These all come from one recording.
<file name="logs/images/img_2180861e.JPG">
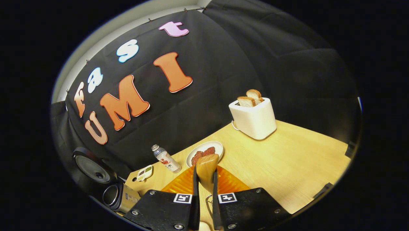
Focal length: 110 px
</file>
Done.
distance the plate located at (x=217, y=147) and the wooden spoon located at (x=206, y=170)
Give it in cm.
41.1 cm

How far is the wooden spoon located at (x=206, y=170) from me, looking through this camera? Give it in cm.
9.2 cm

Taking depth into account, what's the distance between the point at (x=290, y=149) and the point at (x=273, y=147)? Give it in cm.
6.9 cm

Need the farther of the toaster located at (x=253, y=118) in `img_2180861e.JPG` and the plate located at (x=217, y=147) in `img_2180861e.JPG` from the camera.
the plate

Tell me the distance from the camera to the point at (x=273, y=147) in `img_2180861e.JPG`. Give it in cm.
30.7 cm

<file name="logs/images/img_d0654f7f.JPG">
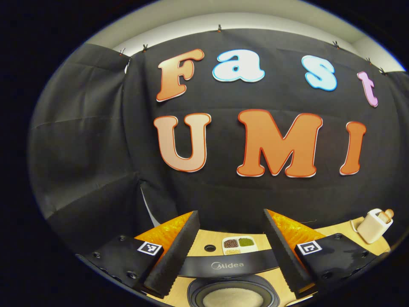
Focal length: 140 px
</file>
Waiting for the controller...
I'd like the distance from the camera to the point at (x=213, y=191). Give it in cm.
62.5 cm

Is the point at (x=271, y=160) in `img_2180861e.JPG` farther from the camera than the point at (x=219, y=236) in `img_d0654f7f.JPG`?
no

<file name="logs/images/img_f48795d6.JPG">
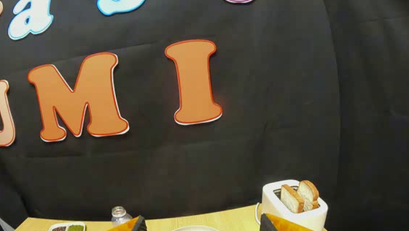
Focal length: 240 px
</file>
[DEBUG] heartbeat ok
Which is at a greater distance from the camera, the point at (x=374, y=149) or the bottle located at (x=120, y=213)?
the point at (x=374, y=149)

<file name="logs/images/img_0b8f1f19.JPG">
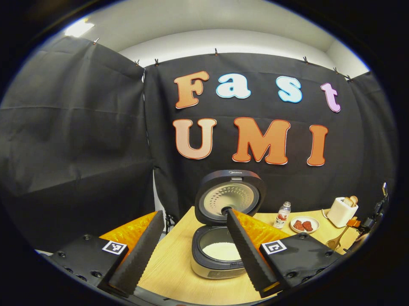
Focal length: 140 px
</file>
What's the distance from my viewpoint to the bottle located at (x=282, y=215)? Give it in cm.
53.9 cm

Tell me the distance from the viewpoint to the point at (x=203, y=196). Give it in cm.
39.1 cm

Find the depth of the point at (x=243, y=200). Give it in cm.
41.5 cm

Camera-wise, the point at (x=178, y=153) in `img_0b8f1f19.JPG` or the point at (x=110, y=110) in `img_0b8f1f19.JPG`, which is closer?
the point at (x=110, y=110) in `img_0b8f1f19.JPG`

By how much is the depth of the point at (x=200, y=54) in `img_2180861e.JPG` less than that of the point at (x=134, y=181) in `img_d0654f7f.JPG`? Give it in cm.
17.2 cm

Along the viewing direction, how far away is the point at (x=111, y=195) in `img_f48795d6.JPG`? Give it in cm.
78.8 cm

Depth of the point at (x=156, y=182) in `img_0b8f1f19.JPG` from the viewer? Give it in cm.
106.5 cm

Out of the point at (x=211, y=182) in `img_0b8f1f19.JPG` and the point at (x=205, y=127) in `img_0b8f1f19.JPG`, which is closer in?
the point at (x=211, y=182) in `img_0b8f1f19.JPG`

